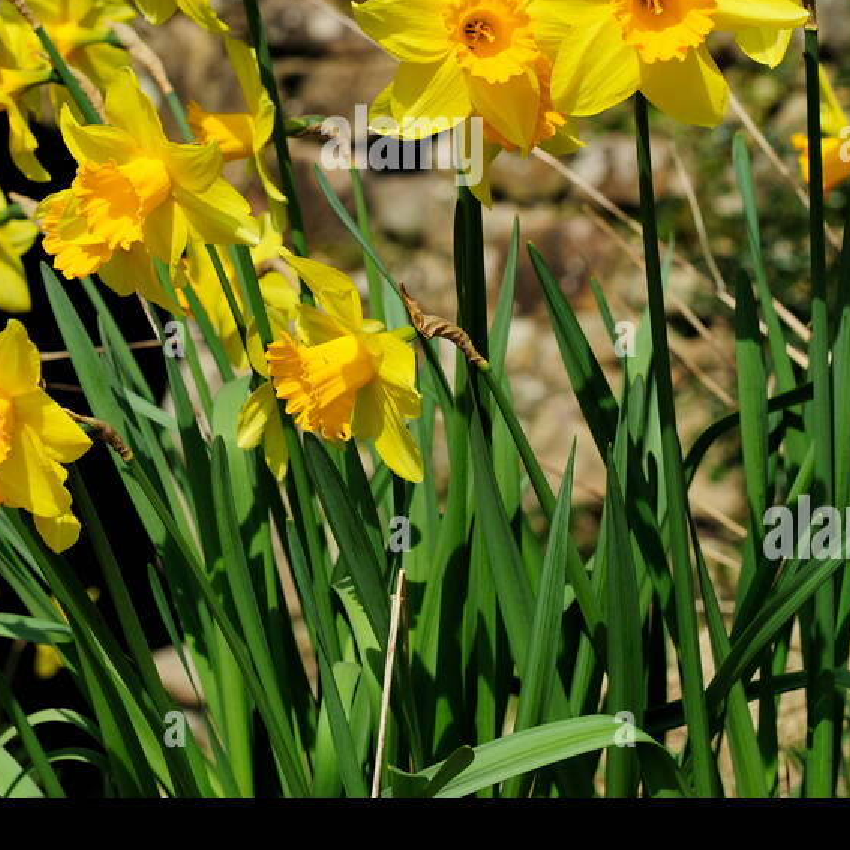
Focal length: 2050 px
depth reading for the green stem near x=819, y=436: 27 inches
